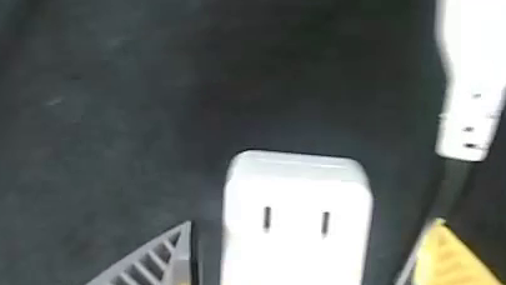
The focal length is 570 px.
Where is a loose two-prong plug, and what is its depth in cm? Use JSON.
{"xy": [495, 15], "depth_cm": 11.2}
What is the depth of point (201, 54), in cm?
13.0
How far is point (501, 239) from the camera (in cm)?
13.5
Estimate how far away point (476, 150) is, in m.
0.12
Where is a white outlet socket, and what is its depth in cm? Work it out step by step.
Pixel: (292, 273)
Endpoints: (222, 264), (361, 276)
Apparent size = √((361 - 222)² + (276 - 264)²) = 140 px
Physical size ≈ 3.0 cm
Distance = focal length · physical size / apparent size = 570 · 3.0 / 140 = 12.2 cm
